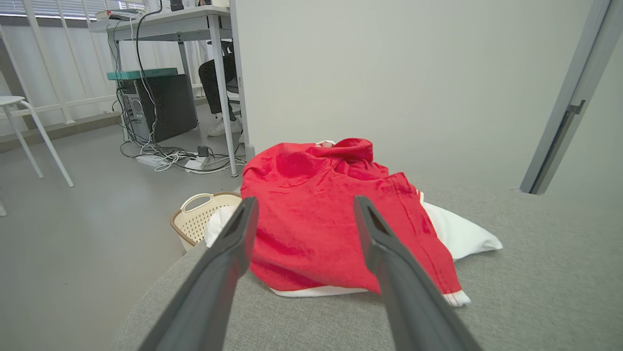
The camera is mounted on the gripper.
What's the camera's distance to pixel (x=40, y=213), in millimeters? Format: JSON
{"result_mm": 1069}
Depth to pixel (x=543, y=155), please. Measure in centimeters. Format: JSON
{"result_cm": 62.7}
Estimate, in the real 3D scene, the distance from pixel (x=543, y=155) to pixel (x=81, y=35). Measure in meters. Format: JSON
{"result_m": 3.273}
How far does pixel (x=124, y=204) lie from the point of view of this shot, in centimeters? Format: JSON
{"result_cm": 113.9}
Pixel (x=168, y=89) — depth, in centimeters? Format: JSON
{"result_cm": 187.6}
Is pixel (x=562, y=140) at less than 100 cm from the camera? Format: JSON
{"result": true}
